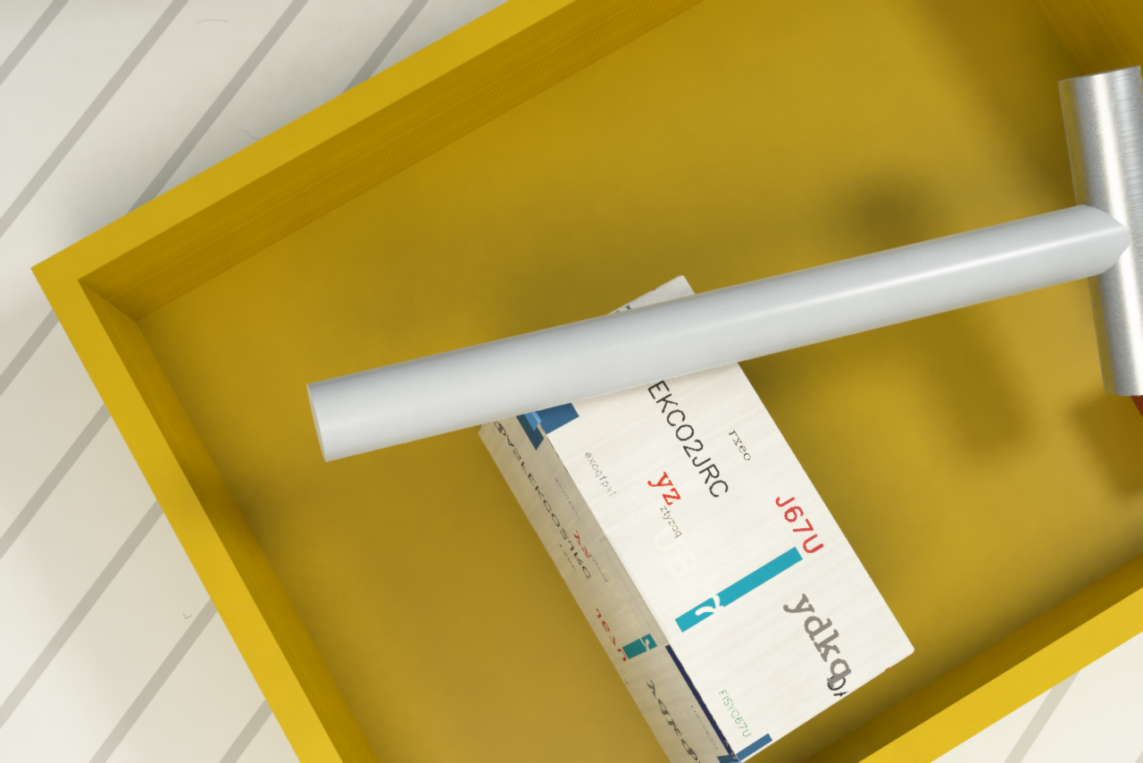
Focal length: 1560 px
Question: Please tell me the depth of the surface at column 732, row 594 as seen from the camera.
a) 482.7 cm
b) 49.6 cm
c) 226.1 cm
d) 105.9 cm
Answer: b

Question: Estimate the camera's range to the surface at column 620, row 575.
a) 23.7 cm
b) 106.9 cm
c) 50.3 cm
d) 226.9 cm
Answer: c

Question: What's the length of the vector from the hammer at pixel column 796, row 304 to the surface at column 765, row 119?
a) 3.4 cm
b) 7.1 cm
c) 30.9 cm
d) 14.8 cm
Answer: d

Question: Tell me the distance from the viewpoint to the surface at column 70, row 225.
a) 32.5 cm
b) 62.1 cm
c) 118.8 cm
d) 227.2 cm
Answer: b

